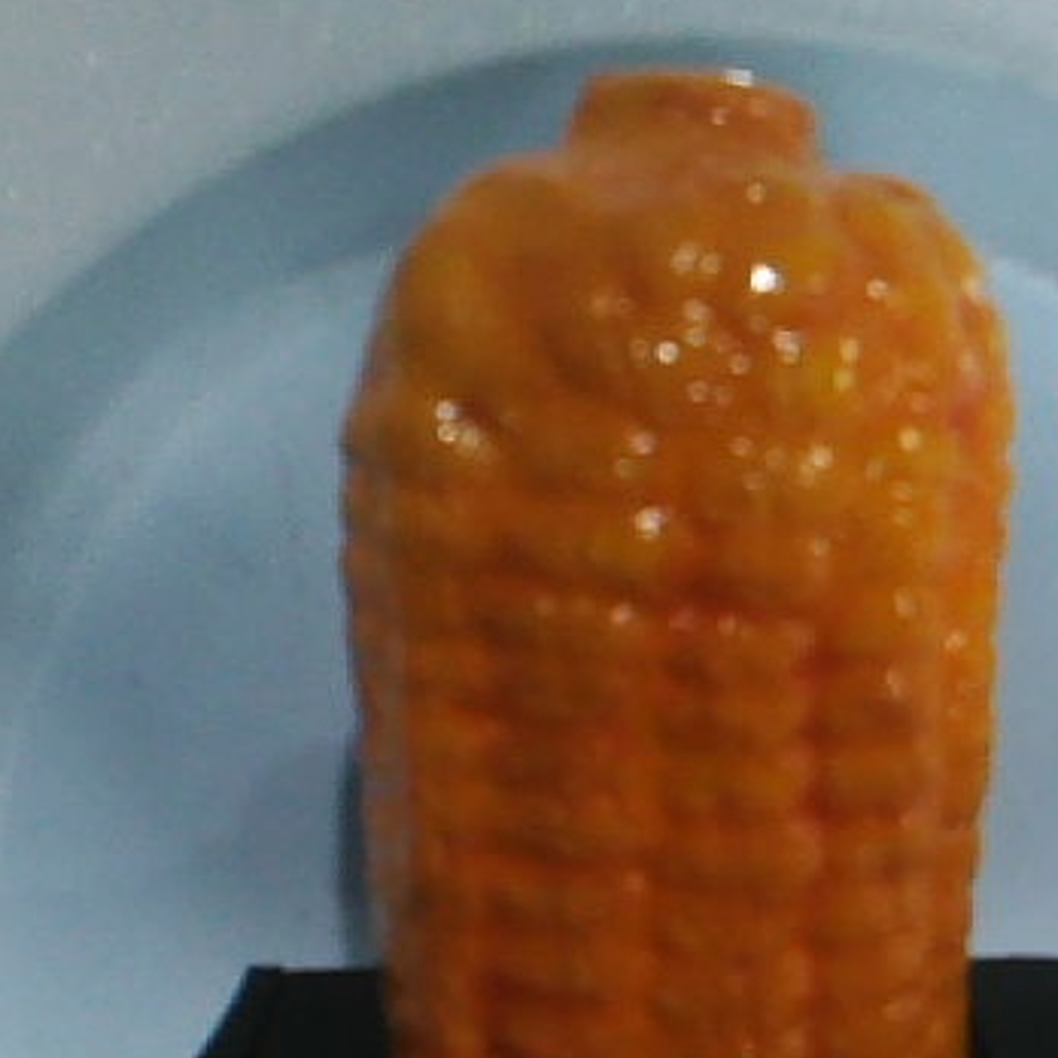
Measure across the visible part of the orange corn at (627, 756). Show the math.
Physical span ≈ 3.8 cm
Opposite edges: (364, 750), (987, 765)
Span in pixels = sqrt((987 - 364)^2 + (765 - 750)^2) = 623 px
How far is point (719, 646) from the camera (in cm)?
8.2
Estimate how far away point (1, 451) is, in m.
0.149
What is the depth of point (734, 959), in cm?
8.5
